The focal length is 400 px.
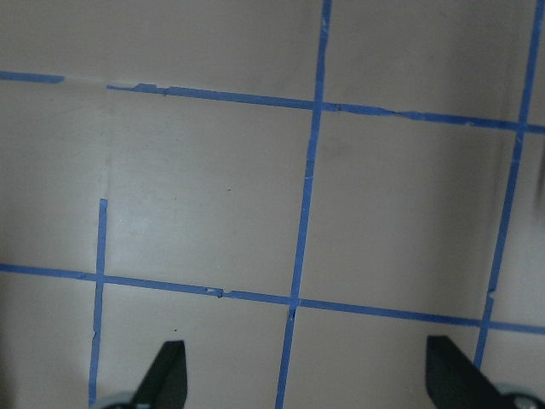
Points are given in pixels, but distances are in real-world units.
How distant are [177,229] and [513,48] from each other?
1.454 ft

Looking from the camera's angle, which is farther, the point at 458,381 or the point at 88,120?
the point at 88,120

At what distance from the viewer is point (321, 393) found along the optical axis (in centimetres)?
50.8

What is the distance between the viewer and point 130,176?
48.0 centimetres

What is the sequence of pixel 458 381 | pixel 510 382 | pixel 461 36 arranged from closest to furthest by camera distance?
pixel 458 381
pixel 461 36
pixel 510 382

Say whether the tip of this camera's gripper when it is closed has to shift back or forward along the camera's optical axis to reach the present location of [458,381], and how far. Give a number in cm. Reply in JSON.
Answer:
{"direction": "back", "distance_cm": 4.1}

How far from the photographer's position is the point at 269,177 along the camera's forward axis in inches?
18.70

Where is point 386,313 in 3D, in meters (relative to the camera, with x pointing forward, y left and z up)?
(0.492, -0.139, -0.136)

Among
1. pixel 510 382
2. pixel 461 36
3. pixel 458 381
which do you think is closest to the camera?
pixel 458 381

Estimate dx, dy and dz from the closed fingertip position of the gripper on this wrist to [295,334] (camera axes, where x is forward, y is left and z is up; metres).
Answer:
(0.339, -0.016, -0.106)

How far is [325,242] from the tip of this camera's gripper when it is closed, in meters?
0.327

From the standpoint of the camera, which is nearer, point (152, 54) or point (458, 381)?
point (458, 381)

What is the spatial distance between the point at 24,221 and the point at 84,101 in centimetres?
16.8

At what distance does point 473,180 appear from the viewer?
1.532ft

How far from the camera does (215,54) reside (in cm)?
45.9

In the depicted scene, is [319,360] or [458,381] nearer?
[458,381]

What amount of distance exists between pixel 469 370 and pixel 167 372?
0.301ft

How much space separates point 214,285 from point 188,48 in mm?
285

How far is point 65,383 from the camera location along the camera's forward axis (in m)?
0.520

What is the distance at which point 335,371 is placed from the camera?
0.504 metres

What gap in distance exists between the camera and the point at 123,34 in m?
0.459

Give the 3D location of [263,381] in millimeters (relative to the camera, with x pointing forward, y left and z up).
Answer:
(509, 14, -227)

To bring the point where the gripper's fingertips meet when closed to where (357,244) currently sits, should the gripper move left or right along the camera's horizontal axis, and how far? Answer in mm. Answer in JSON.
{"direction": "right", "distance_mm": 89}

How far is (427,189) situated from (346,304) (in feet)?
0.560

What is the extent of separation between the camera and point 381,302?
0.490 meters

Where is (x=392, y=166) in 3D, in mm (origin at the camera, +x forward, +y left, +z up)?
(468, -140, 45)

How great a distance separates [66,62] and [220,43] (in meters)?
0.183
